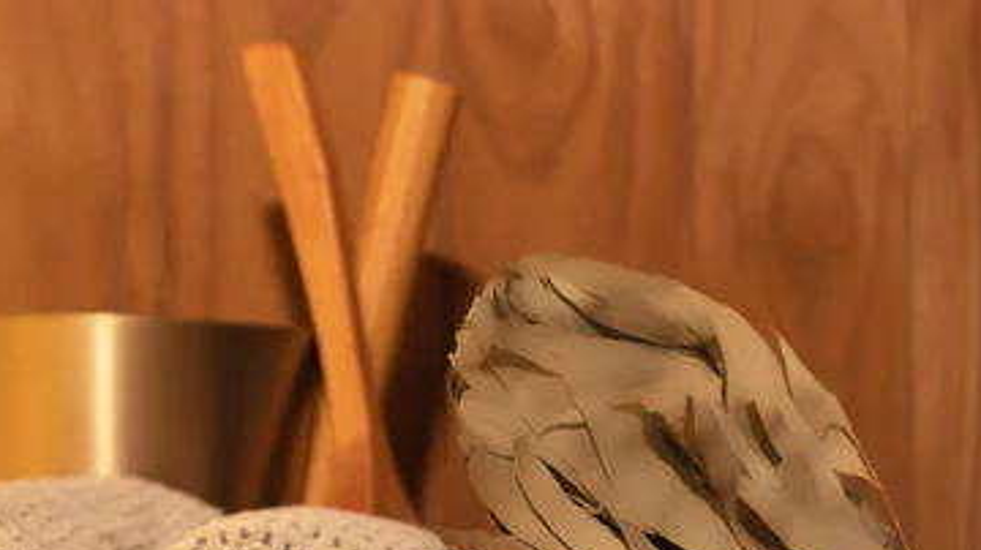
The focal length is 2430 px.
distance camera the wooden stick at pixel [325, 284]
1.4 meters

